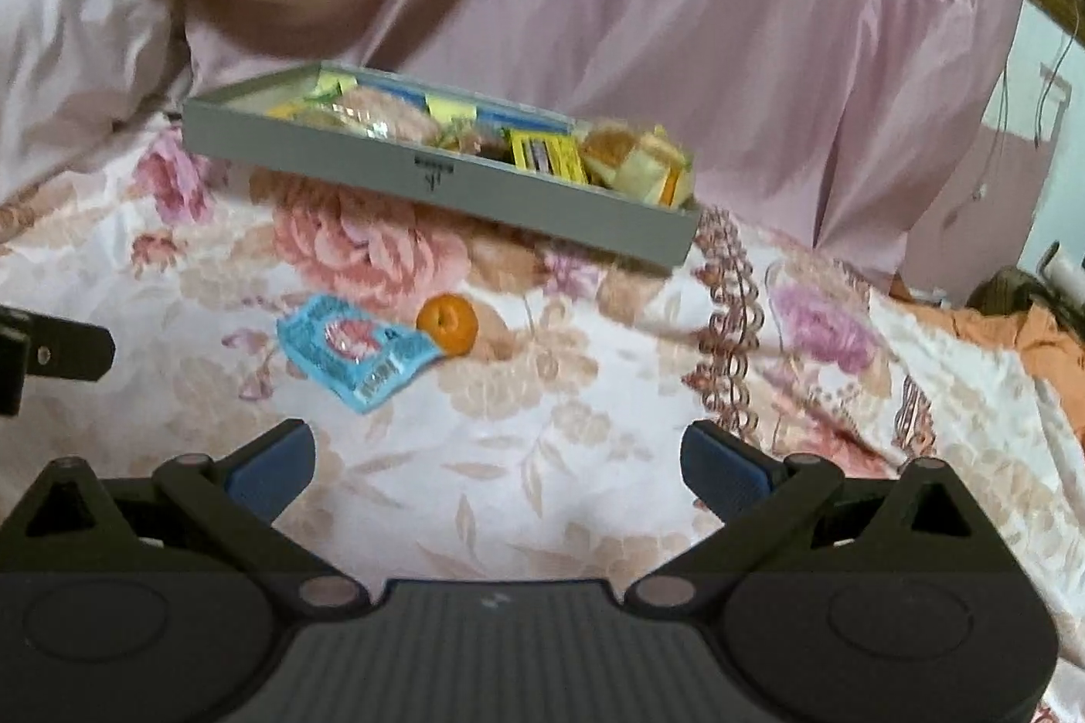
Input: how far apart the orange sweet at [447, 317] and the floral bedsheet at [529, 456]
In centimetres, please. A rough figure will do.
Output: 9
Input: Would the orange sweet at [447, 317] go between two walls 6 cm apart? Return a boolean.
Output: True
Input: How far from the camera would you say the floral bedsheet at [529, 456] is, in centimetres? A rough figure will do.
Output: 27
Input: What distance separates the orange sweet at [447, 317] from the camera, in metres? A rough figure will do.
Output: 0.32
